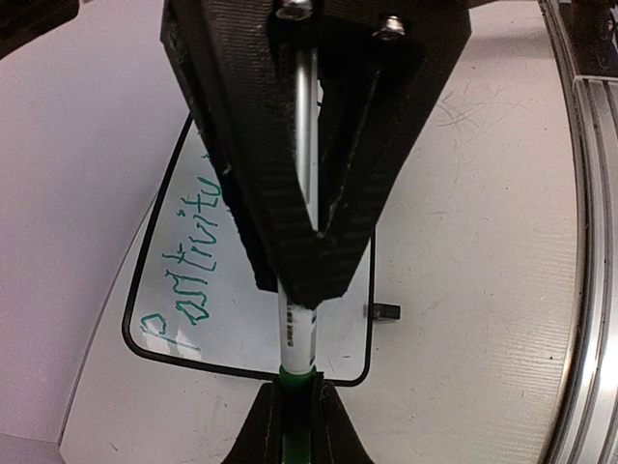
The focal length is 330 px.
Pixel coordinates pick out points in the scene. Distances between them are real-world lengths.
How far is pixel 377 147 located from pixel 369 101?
10 mm

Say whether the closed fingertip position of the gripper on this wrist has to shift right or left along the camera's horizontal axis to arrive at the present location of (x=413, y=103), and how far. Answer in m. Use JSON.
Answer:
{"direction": "right", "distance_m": 0.023}

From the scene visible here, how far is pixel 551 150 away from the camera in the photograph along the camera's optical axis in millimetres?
292

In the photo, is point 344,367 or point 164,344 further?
point 344,367

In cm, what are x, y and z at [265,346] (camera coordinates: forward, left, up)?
(23.4, 2.7, -9.0)

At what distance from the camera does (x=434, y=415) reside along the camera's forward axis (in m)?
0.246

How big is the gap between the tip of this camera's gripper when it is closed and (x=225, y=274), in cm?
15.5

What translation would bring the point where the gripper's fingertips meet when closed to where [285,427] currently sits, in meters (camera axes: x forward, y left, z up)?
(-0.012, 0.005, -0.006)

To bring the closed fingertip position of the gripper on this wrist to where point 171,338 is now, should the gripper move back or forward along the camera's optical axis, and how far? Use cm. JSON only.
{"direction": "forward", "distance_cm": 11.0}

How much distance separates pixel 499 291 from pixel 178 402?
1.353 feet

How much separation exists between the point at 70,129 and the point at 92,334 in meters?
0.423

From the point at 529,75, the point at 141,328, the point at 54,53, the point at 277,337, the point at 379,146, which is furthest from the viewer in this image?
the point at 54,53

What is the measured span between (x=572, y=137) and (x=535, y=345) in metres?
0.240

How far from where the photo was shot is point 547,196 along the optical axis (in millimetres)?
276

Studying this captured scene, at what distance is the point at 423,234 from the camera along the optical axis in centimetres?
33.3

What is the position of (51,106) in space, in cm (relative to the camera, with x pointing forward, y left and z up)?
(45.8, 45.9, 21.9)

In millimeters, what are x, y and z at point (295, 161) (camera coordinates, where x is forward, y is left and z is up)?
(65, 1, 13)

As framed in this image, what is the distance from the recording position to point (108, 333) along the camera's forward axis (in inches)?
20.74

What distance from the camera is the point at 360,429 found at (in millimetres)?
270

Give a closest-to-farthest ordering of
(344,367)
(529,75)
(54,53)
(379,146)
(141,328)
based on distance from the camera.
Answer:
(379,146) → (141,328) → (344,367) → (529,75) → (54,53)

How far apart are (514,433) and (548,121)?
342mm

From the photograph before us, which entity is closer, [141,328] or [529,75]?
[141,328]

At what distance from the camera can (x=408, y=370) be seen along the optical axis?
0.277 metres

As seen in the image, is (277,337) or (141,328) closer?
(141,328)

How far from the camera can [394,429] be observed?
0.256 metres

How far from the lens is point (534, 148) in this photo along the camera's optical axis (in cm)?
30.4

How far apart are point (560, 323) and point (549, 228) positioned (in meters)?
0.095
